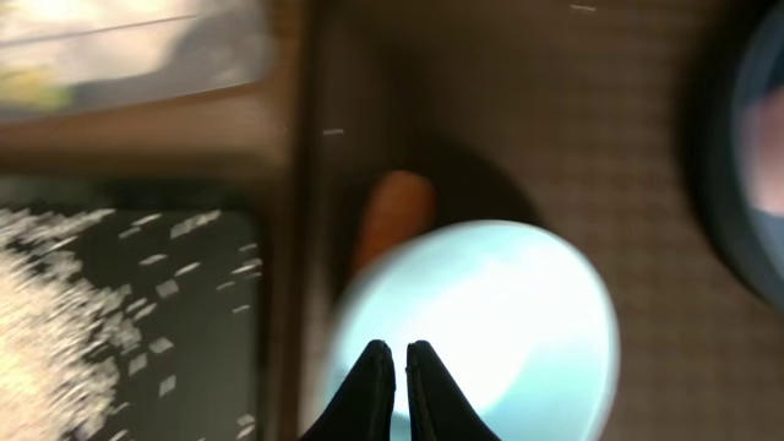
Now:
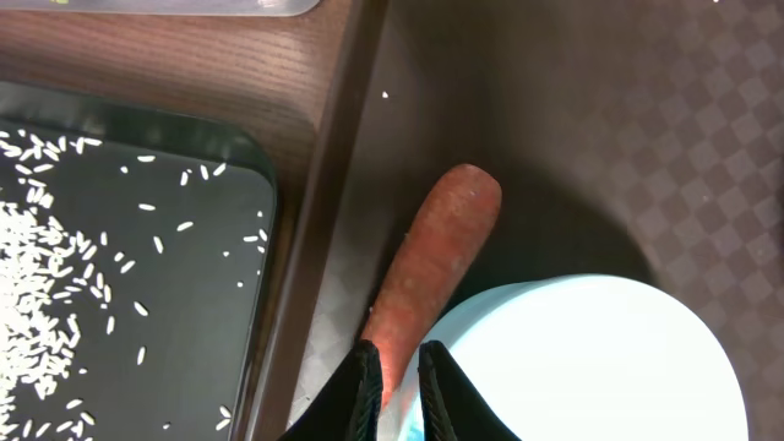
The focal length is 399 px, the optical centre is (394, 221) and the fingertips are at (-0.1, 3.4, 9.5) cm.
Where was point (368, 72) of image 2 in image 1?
[318, 115]
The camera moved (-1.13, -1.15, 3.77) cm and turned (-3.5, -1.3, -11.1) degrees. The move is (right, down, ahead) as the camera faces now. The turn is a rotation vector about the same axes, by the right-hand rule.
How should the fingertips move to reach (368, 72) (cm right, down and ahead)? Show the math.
In image 1: (318, 115)
Lens distortion: small, but the point shifts too little to triangulate reliably
Estimated depth ≈ 17.3 cm
Right of the camera = (x − centre x) × depth ÷ focal length = (368 − 394) × 17.3 ÷ 399 = -1.1 cm
Down from the camera = (y − centre y) × depth ÷ focal length = (72 − 221) × 17.3 ÷ 399 = -6.5 cm
From the fingertips = (right, down, depth) − fingertips = (-1.1, -6.5, 17.3) − (-0.1, 3.4, 9.5) = (-1.0, -9.9, 7.8) cm
Between the fingers? no
